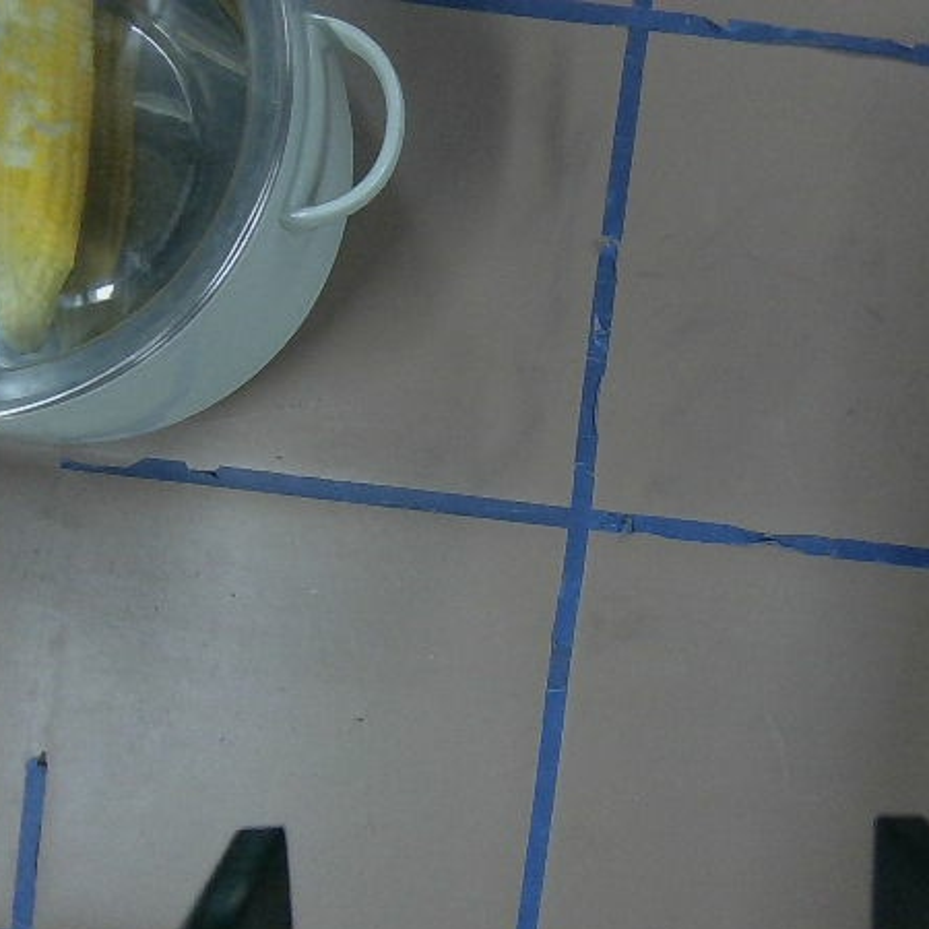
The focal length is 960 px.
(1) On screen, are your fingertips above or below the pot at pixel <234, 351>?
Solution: The fingertips appear below the pot at pixel <234, 351> in the image.
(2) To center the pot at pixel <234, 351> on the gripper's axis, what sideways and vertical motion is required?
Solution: Correction is 11.9 cm left and 9.2 cm up.
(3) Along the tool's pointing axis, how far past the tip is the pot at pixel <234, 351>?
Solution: 22.3 cm forward.
